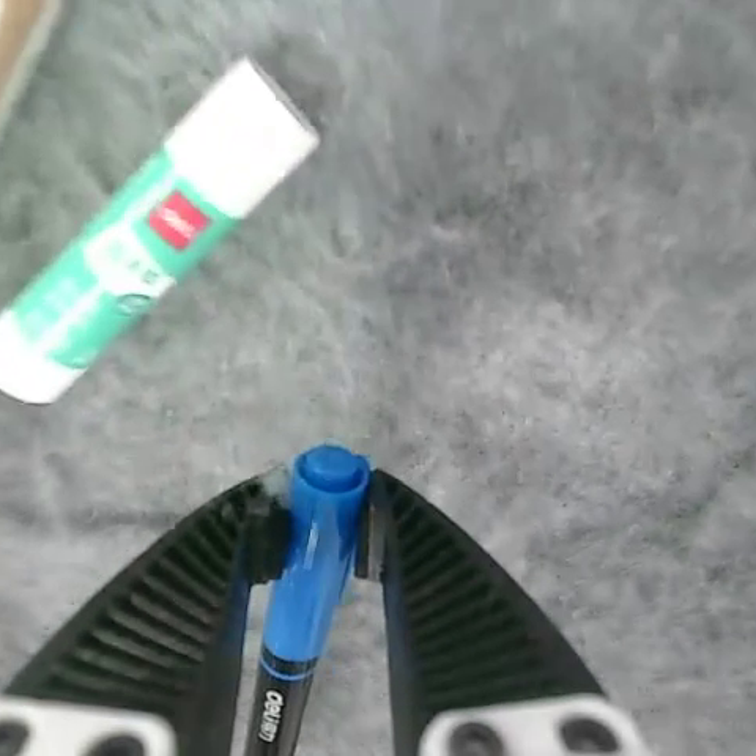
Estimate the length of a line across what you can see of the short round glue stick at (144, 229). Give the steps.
True size ≈ 2.0 cm
Edge pixels: (113, 197), (186, 273)
Apparent size = sqrt((186 - 113)^2 + (273 - 197)^2) = 105 px
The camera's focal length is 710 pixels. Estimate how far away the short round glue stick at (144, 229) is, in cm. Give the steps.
Depth = focal length * true size / apparent size = 710 * 2.0 / 105 = 13.5 cm
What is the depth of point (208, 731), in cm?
8.3
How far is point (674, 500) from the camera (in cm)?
17.7
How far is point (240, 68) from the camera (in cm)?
13.5
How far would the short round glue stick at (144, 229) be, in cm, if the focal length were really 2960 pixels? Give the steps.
Depth = focal length * true size / apparent size = 2960 * 2.0 / 105 = 56.4 cm
